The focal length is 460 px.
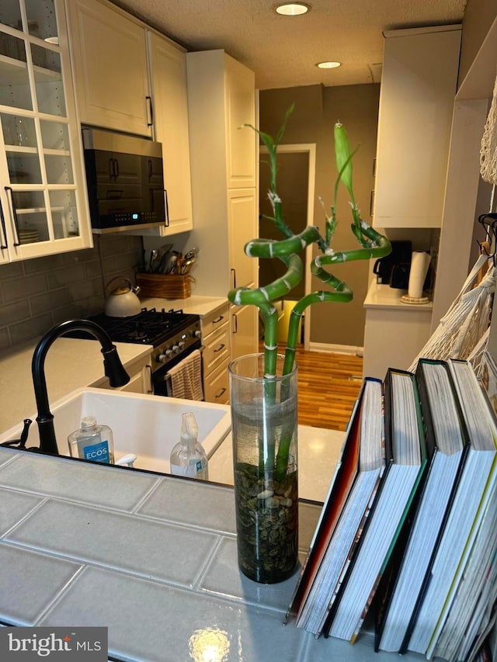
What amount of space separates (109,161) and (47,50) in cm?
50

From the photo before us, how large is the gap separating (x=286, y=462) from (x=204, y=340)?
2339 millimetres

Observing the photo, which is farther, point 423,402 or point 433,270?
point 433,270

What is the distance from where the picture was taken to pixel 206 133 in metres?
2.99

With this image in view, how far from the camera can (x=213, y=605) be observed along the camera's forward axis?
58 cm

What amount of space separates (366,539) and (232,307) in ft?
9.53

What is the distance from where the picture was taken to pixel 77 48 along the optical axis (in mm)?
2008

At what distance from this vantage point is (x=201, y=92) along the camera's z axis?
293cm

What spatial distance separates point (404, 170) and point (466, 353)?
84.0 inches

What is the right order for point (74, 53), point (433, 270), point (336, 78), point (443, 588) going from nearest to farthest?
point (443, 588) → point (74, 53) → point (433, 270) → point (336, 78)

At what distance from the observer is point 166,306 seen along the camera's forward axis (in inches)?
117

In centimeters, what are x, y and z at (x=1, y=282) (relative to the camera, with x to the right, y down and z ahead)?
(-114, -23, 212)

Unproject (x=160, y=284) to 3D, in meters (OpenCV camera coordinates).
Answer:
(-0.61, -0.32, 3.16)

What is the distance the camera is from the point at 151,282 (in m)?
3.18

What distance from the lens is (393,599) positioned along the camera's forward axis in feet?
1.63

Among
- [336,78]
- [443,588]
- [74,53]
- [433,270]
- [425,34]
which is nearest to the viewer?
[443,588]

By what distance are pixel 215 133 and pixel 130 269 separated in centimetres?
106

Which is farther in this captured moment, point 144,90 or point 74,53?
point 144,90

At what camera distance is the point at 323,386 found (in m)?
3.99

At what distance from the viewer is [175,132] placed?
9.39 ft

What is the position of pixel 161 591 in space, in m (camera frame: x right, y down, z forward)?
(-0.11, 0.34, 0.60)

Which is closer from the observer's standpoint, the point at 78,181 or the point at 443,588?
the point at 443,588

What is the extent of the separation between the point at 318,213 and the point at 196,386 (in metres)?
2.46
